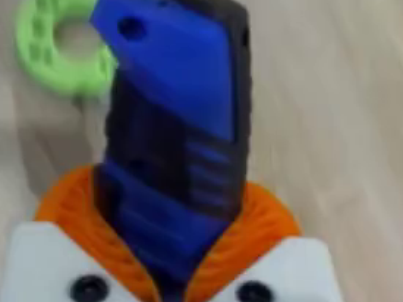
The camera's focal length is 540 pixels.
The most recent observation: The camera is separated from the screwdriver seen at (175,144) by 17 centimeters.
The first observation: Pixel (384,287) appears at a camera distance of 52 centimeters.
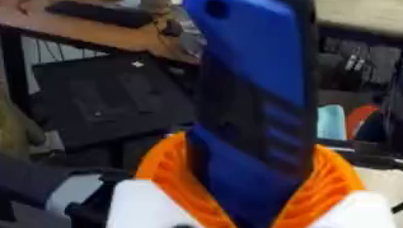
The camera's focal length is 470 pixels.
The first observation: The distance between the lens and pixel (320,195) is 49 centimeters.
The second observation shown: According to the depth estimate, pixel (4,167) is 43 centimeters from the camera.
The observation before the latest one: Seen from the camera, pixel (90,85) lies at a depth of 38 centimeters.
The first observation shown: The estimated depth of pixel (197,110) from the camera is 16 centimeters.
